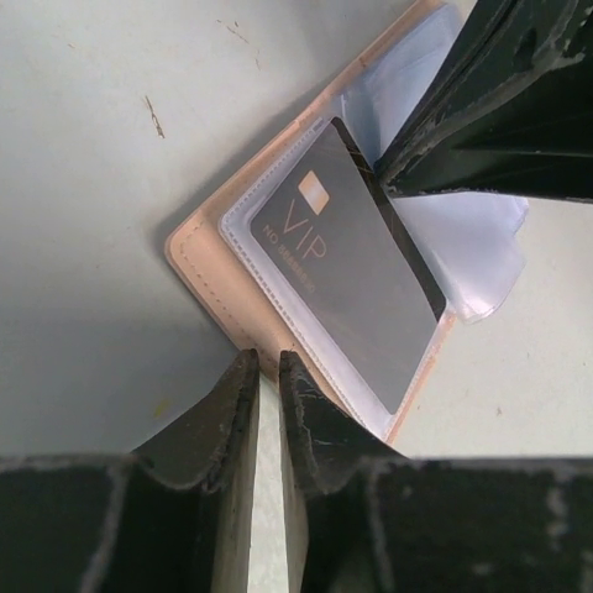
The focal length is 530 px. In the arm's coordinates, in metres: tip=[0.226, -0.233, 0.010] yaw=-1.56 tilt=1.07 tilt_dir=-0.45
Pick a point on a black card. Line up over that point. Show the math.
Black card: at (329, 231)
Going straight down, the gripper lands at: (252, 359)
Gap right in the picture ≈ 0.021 m
Gap up in the picture ≈ 0.038 m
Picture right, in the arm's axes = (cos(yaw), sin(yaw)) = (cos(-1.56), sin(-1.56)) = (0.011, -1.000)
Picture up, in the arm's axes = (-sin(yaw), cos(yaw)) = (1.000, 0.011)
Move = gap right · picture right + gap up · picture up = 0.021 · (0.011, -1.000) + 0.038 · (1.000, 0.011) = (0.038, -0.021) m
New position = tip + move = (0.226, -0.233) + (0.038, -0.021) = (0.264, -0.254) m
Length of the move = √(0.038² + (-0.021)²) = 0.043 m
Lined up before moving (within 0.02 m)? 0.043 ≥ 0.02, so no
